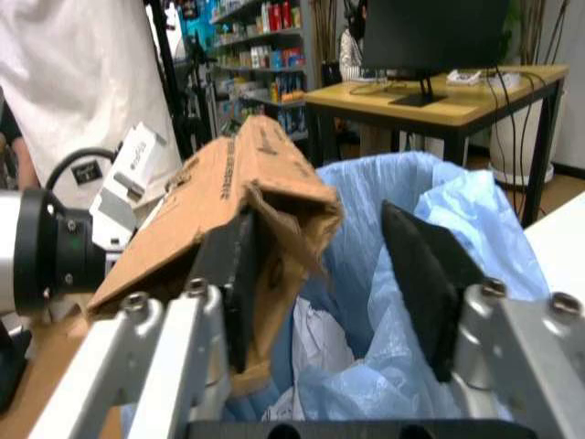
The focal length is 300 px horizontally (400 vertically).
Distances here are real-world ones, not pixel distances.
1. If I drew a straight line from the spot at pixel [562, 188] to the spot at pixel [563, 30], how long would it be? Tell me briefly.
About 0.82 metres.
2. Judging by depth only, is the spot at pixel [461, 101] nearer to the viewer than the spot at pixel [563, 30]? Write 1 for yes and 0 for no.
1
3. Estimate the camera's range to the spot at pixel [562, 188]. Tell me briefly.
The camera is 2.05 metres from the spot at pixel [562, 188].
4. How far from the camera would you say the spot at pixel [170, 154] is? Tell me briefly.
Roughly 0.63 metres from the viewpoint.
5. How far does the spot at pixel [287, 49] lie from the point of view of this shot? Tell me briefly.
Depth: 2.65 metres.
